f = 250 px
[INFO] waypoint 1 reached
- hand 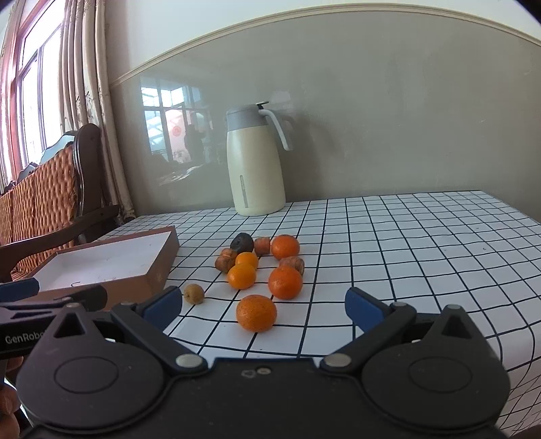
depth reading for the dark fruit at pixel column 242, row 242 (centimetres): 40
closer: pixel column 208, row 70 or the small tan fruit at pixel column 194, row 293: small tan fruit at pixel column 194, row 293
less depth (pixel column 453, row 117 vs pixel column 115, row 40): pixel column 453, row 117
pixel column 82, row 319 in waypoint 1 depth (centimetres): 6
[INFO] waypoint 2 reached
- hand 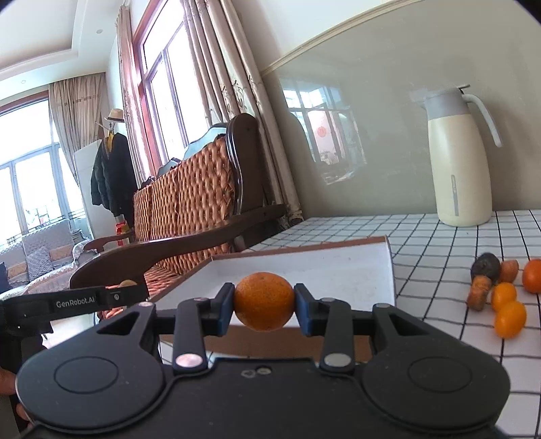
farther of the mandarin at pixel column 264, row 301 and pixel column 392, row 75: pixel column 392, row 75
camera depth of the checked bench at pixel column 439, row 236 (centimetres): 39
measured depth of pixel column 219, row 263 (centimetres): 49
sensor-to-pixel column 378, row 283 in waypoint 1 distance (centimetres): 28
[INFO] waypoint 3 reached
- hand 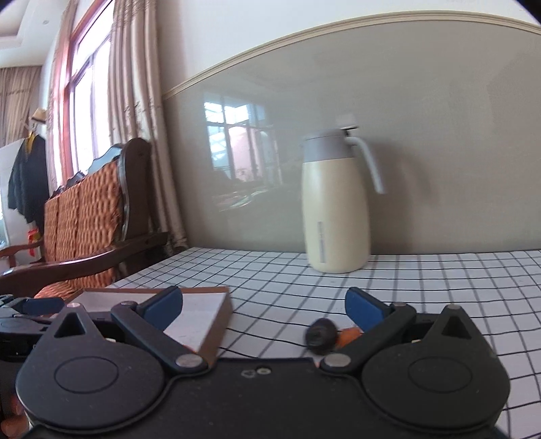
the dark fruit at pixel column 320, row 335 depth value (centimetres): 26
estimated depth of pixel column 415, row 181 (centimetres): 47
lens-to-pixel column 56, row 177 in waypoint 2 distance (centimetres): 262
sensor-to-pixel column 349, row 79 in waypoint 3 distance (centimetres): 49
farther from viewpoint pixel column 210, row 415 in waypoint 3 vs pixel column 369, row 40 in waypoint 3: pixel column 369, row 40 in waypoint 3
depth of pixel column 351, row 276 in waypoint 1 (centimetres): 31
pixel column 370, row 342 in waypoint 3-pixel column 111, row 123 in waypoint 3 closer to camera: pixel column 370, row 342 in waypoint 3
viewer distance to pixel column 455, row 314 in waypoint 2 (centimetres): 20
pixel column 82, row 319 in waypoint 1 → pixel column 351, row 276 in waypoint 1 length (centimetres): 30
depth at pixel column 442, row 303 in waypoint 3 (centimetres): 29
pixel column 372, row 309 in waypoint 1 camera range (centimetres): 10
